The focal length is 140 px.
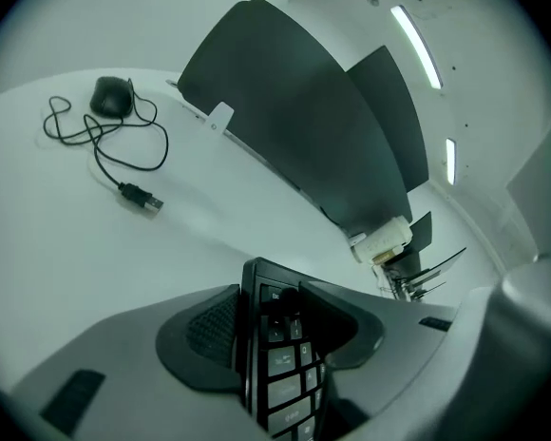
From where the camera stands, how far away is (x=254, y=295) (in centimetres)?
8.6

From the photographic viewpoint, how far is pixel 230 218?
16.2 centimetres

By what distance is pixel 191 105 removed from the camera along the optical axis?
0.213m

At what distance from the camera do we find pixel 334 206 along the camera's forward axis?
419 millimetres

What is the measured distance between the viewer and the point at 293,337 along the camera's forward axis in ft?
0.272

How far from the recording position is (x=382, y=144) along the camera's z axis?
271 millimetres

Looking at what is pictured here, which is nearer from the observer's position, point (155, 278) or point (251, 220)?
point (155, 278)

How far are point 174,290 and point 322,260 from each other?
24.6 cm

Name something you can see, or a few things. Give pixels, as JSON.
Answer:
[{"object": "keyboard", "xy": [280, 365]}]

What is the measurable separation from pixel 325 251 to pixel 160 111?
41.2cm

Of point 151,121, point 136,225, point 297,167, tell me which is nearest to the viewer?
point 136,225

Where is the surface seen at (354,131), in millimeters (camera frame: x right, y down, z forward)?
(172, -188, 256)

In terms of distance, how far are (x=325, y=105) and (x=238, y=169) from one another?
20.9 cm

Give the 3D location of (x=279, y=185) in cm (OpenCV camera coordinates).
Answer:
(1.0, -8.0, 32.2)

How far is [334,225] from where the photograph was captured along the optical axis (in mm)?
475

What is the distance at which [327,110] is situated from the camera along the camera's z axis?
0.756 feet

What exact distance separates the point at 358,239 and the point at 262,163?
0.425m

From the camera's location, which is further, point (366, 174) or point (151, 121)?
point (366, 174)
